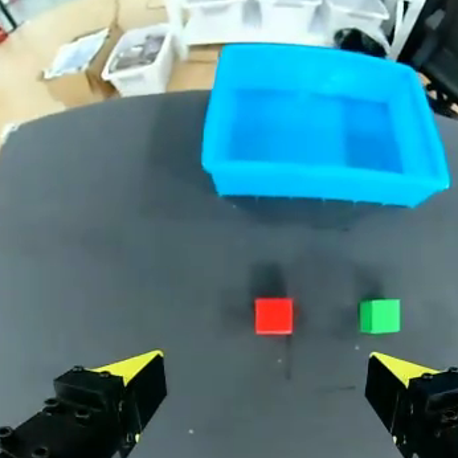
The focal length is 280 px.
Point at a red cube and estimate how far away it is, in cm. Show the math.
Position in the image: (273, 317)
Edges: (254, 316), (293, 316)
Size in the image = 293 - 254 = 39 px
Physical size ~ 3.2 cm
Depth = focal length * physical size / size in the image = 280 * 3.2 / 39 = 23.0 cm
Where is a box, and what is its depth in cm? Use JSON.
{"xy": [323, 127], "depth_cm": 30.1}
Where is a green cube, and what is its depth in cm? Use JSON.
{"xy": [381, 317], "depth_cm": 23.4}
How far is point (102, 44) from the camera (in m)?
0.918
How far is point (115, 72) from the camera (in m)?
0.995
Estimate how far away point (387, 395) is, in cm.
7.5
